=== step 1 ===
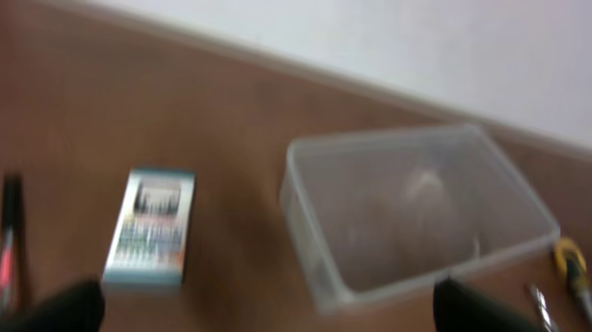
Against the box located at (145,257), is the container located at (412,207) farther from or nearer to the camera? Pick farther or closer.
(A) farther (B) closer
(A) farther
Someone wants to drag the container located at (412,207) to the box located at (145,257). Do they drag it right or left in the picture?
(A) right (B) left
(B) left
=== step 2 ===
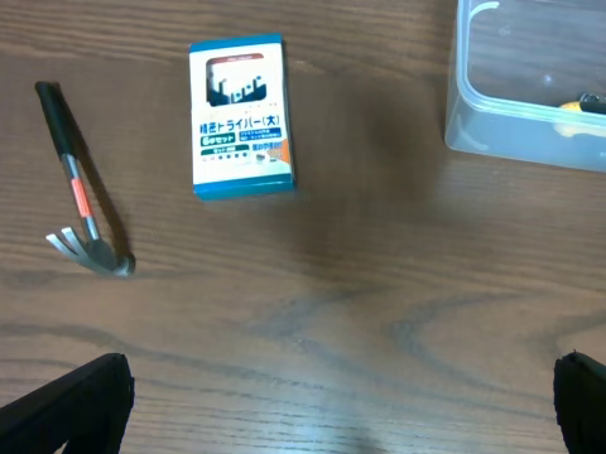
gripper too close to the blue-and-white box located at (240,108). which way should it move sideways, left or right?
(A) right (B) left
(A) right
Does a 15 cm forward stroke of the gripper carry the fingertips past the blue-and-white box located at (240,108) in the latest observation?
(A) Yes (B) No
(B) No
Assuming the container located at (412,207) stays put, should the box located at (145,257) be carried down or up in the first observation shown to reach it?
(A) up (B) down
(A) up
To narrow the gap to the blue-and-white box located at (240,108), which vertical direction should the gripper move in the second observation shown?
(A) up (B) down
(A) up
